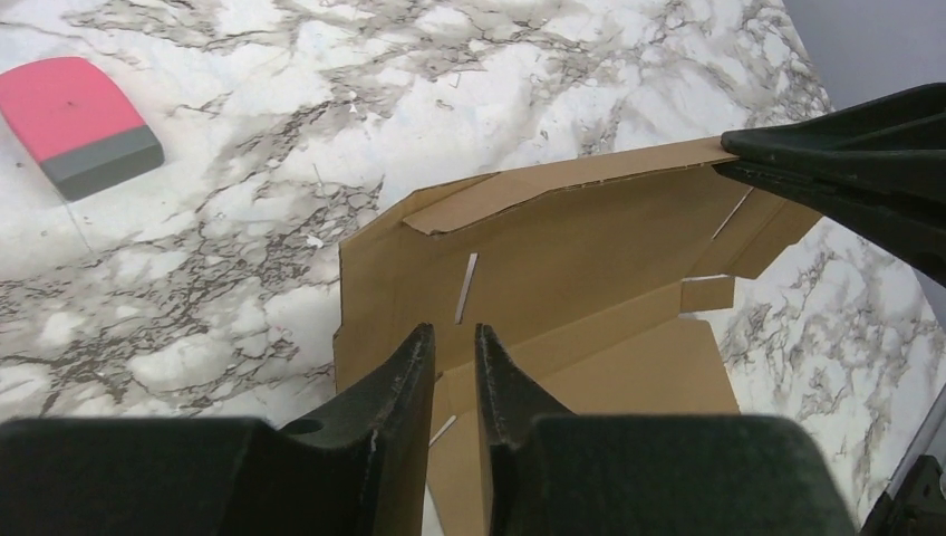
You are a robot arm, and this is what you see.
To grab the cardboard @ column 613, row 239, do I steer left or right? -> Right
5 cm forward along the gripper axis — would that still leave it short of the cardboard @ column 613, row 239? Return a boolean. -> True
